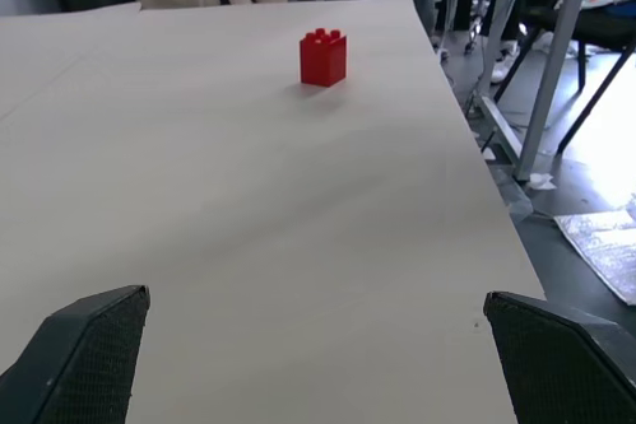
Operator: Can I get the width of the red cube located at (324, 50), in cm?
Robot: I'd say 4.0 cm.
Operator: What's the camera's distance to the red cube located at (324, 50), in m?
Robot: I'd say 0.435 m.
